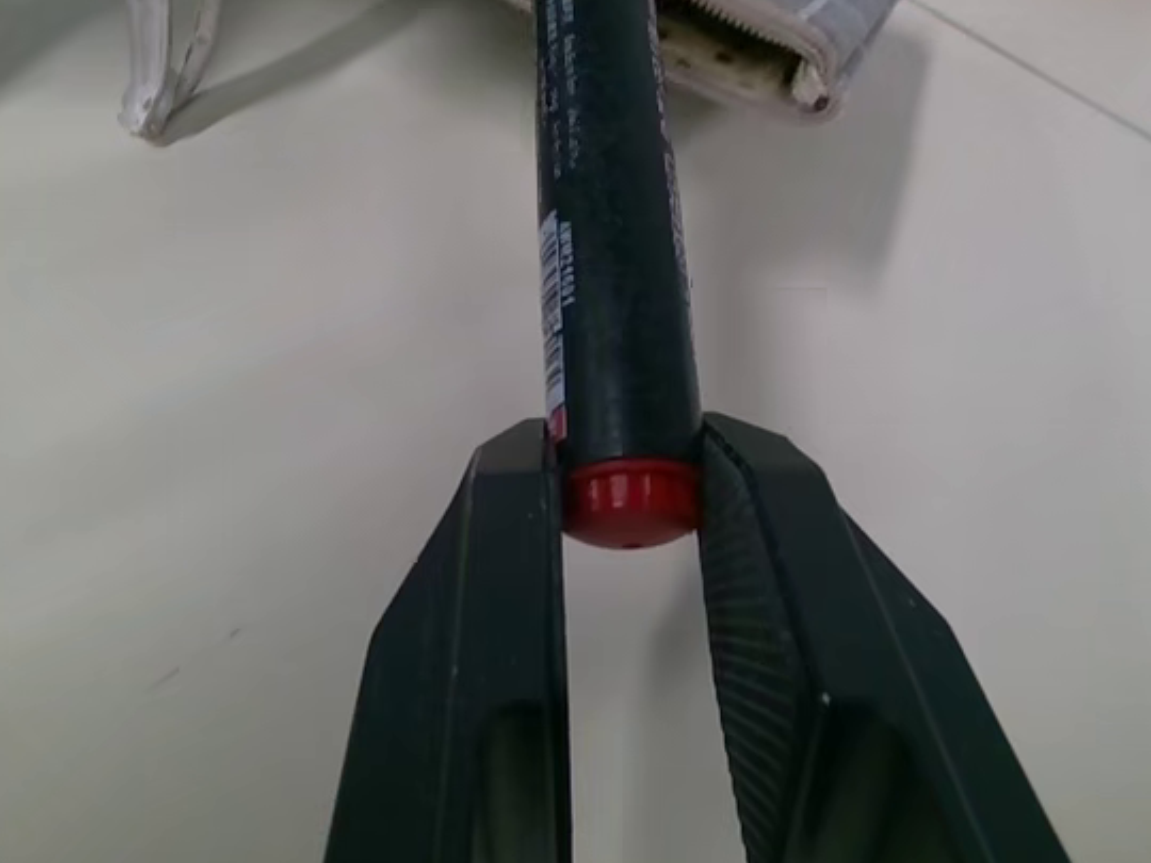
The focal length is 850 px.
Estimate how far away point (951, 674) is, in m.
0.062
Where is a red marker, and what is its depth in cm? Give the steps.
Location: (608, 241)
Opposite edges: (539, 192), (675, 180)
Size in the image = √((675 - 539)² + (192 - 180)²) = 137 px
Physical size ≈ 1.7 cm
Distance = focal length × physical size / size in the image = 850 × 1.7 / 137 = 10.5 cm
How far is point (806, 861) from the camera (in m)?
0.065
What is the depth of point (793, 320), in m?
0.187
